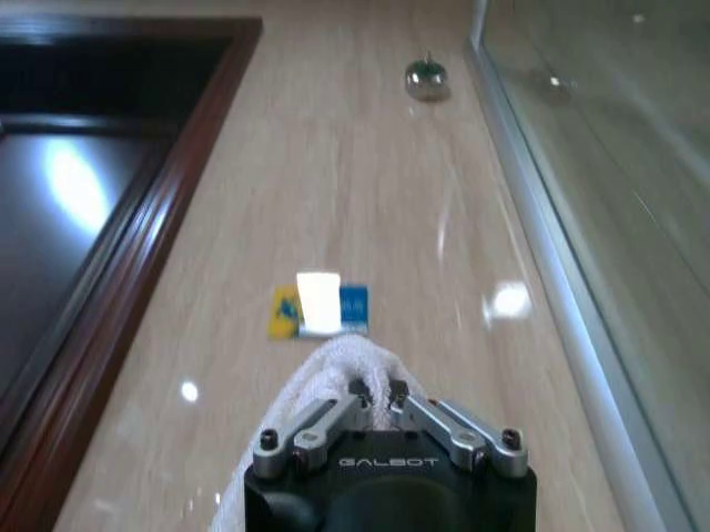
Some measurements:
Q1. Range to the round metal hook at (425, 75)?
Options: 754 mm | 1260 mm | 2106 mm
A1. 754 mm

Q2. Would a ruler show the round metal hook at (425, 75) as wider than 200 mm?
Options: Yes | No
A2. No

